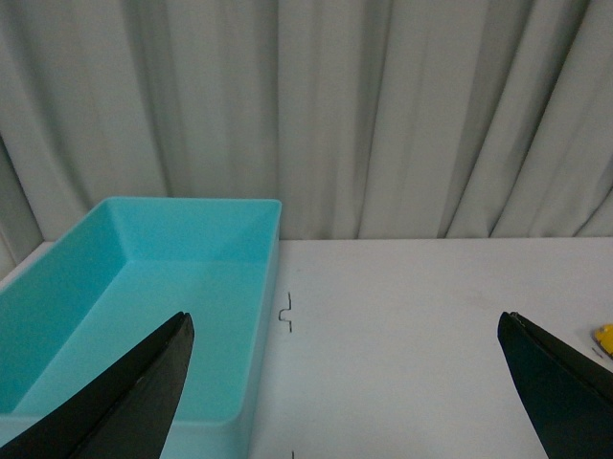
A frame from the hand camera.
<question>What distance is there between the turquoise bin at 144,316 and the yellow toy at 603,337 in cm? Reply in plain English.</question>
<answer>Looks like 53.6 cm.</answer>
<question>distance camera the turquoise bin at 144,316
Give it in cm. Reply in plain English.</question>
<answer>Its depth is about 45.6 cm.</answer>
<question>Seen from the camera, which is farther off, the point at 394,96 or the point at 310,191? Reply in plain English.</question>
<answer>Farther: the point at 310,191</answer>
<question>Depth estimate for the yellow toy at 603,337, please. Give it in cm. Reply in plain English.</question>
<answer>The camera is 43.4 cm from the yellow toy at 603,337.</answer>
